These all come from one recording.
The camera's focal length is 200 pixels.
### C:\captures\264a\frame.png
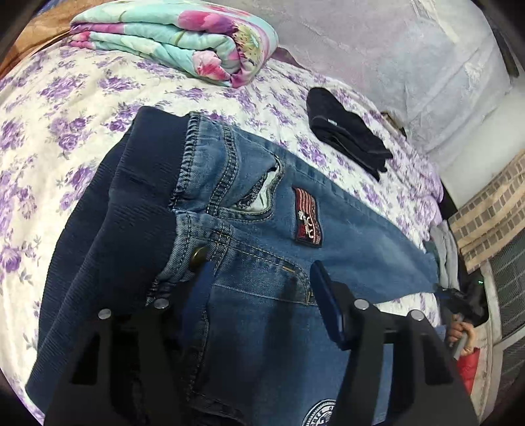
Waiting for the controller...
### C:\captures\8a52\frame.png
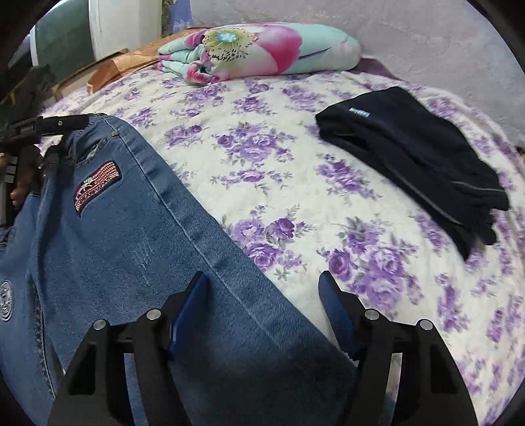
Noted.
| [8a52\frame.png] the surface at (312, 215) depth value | 14.5 cm |
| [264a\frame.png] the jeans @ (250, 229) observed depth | 14.7 cm |
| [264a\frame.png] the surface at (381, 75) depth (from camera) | 48.6 cm |
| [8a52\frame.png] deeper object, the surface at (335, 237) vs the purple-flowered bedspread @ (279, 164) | The purple-flowered bedspread @ (279, 164) |
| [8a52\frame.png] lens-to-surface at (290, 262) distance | 12.4 cm |
